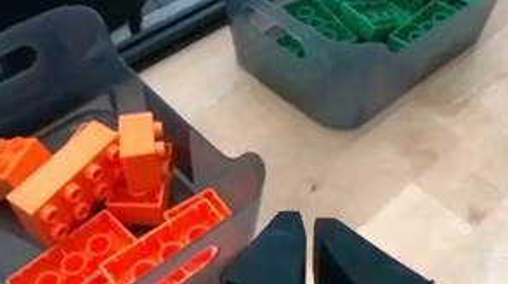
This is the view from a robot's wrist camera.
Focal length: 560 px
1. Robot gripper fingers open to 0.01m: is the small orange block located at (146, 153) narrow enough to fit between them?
No.
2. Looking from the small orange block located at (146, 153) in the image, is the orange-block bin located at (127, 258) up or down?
Down.
